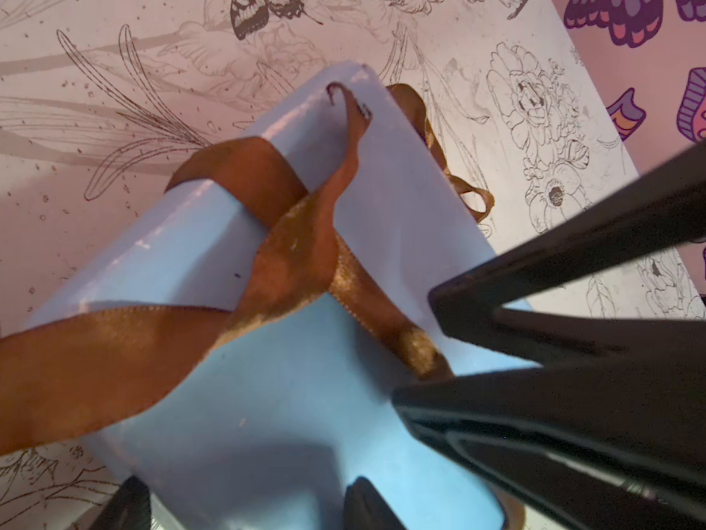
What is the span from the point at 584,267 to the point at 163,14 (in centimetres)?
20.3

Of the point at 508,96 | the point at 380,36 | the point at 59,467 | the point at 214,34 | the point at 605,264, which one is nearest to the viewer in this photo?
the point at 605,264

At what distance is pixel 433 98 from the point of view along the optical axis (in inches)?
12.27

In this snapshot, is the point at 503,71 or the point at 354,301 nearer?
the point at 354,301

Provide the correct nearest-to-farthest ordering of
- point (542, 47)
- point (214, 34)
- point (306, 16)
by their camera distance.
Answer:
point (214, 34) → point (306, 16) → point (542, 47)

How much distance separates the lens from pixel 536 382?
7.6 cm

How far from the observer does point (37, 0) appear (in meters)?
0.146

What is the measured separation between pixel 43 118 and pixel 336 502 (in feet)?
0.549

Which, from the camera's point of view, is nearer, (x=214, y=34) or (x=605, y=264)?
(x=605, y=264)

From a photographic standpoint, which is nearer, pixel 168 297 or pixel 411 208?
pixel 168 297

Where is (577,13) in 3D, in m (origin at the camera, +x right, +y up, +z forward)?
(0.232, 0.256, 0.519)

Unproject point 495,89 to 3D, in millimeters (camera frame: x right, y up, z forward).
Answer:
(108, 133, 368)

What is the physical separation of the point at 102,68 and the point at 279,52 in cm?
10.2

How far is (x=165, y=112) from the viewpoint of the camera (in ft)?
0.569

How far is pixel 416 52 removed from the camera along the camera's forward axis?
31.3 centimetres

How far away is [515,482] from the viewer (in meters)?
0.089

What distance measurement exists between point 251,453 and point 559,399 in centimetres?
5.7

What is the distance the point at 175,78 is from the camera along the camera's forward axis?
0.181 metres

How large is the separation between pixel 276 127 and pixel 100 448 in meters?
0.084

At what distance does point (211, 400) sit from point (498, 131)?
332 millimetres

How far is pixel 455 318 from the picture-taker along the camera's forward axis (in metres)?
0.118

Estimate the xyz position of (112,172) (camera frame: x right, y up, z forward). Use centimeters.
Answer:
(-10.1, 3.7, 15.1)

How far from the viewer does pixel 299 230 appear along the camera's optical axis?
0.324 feet
